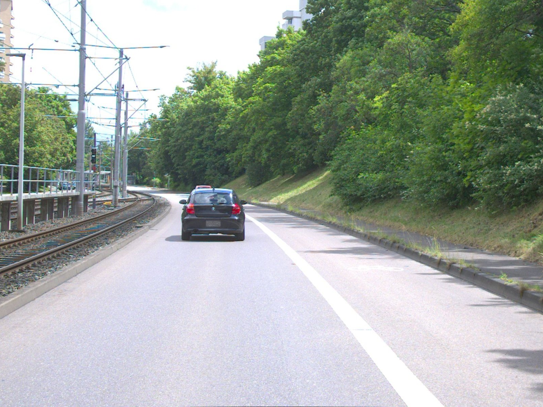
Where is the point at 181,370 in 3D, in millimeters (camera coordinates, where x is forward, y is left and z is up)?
(9562, 744, -1366)

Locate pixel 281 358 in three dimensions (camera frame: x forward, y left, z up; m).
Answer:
(10.27, -0.09, -1.36)

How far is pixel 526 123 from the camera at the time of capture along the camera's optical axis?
2624 cm

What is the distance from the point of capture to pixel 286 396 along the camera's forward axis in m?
8.47

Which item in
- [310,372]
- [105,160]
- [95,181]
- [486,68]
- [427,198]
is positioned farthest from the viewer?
[105,160]

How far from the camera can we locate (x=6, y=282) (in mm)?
17987

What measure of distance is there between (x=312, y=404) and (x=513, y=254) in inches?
600

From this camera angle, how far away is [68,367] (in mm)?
9690

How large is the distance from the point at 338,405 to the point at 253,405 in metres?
0.61

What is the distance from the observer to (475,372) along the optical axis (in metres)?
9.54

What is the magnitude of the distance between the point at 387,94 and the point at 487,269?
25581 millimetres

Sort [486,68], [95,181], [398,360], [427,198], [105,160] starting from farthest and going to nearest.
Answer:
[105,160] → [95,181] → [427,198] → [486,68] → [398,360]

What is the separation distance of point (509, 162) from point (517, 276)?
10.4 m

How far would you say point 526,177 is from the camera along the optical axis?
2572 centimetres

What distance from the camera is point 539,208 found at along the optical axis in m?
25.8

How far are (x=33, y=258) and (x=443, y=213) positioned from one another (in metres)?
14.3

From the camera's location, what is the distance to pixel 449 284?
1819 cm

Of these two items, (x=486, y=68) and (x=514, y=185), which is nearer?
(x=514, y=185)

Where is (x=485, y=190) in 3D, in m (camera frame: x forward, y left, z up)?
(31.14, -5.72, 0.36)

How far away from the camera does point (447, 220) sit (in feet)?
109

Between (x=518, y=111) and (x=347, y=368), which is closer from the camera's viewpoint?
(x=347, y=368)

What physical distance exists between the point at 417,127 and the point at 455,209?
264 inches
